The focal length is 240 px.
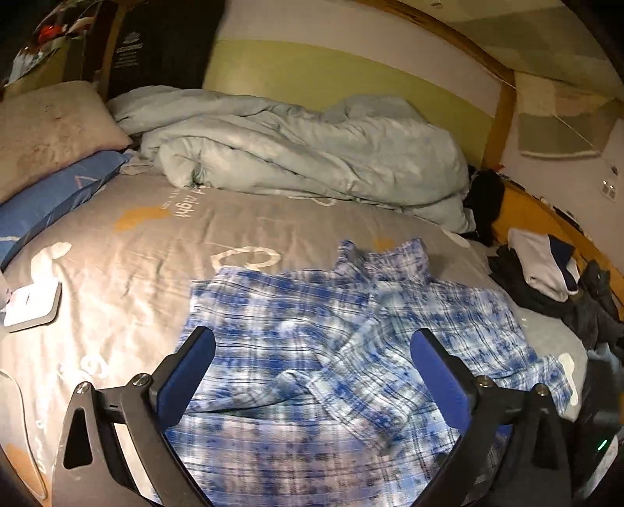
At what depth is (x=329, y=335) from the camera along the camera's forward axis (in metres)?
0.271

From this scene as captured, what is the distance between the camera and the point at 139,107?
0.515 metres

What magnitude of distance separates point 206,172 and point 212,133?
11.3 cm

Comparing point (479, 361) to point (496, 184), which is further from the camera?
point (496, 184)

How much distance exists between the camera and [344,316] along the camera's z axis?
30.8cm

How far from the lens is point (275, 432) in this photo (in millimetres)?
169

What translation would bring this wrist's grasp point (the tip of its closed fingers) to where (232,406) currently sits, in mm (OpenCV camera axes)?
(-68, 93, 43)

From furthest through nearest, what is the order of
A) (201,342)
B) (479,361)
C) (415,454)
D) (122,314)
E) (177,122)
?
(177,122) → (479,361) → (122,314) → (415,454) → (201,342)

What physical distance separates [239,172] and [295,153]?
0.155m

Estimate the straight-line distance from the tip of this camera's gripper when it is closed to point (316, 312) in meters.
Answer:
0.170

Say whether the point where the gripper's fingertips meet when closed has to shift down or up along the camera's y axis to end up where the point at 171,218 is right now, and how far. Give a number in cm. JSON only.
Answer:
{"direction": "up", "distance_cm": 12.6}

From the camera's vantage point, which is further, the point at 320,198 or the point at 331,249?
the point at 320,198

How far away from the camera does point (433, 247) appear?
0.582 metres

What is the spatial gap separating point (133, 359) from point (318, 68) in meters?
1.079

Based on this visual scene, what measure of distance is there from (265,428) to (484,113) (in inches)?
59.24

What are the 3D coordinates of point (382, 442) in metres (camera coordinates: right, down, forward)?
(0.067, 0.170, 0.169)

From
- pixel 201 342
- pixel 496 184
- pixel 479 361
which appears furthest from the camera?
pixel 496 184

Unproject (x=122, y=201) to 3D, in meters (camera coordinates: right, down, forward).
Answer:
(-0.486, -0.154, 0.464)

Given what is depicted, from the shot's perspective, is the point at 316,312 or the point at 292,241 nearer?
the point at 316,312

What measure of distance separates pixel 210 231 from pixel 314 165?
1.085 ft

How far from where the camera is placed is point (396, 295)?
36.4 centimetres

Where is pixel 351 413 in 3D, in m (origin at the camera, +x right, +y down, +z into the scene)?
(0.039, 0.145, 0.192)

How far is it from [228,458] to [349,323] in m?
0.208

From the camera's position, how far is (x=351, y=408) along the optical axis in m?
0.195

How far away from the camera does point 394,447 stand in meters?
0.173

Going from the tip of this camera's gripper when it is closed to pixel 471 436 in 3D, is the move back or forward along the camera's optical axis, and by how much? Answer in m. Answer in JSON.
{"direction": "back", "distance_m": 0.090}

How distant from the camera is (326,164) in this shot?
622 millimetres
